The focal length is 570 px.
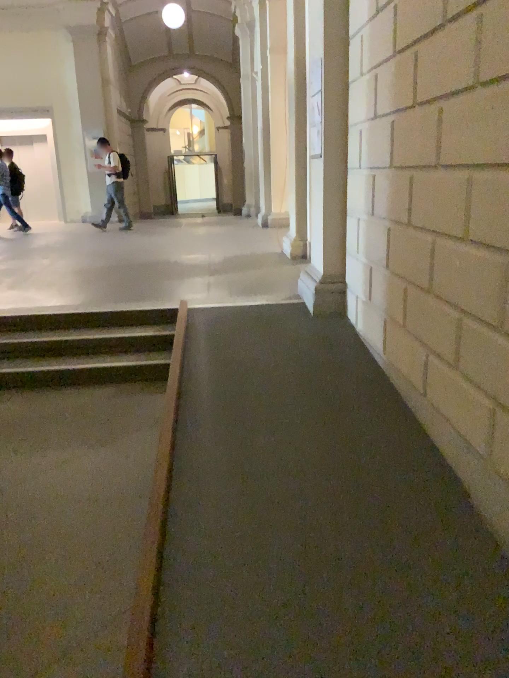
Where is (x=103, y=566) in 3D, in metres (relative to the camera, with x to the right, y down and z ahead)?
(-0.59, 0.92, 2.21)

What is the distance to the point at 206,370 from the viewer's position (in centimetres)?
350

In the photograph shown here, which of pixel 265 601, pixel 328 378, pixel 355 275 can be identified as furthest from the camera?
pixel 355 275

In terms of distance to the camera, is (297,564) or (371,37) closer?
(297,564)

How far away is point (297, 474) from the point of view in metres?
2.49

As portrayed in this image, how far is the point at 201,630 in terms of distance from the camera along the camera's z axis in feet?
5.73

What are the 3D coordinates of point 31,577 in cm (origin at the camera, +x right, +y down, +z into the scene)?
(-85, 94, 217)

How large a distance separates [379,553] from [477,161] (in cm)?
147

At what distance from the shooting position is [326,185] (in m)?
4.50

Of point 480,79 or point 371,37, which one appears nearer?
point 480,79

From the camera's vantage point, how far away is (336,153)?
4285 millimetres

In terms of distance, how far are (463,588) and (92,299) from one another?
12.5 feet

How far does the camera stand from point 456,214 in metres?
2.31

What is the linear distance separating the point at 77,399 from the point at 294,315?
5.63ft

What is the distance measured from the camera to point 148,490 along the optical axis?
108 inches

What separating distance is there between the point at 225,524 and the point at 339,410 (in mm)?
1036

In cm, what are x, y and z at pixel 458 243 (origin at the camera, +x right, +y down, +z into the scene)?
(83, -36, 229)

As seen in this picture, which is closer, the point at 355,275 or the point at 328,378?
the point at 328,378

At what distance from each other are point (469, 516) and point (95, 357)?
306 centimetres

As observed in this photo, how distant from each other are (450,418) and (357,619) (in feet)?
3.28

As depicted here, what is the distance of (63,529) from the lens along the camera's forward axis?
96.7 inches

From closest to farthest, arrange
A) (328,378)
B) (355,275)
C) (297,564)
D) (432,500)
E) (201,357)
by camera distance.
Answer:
(297,564) < (432,500) < (328,378) < (201,357) < (355,275)

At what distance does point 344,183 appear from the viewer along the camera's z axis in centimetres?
418
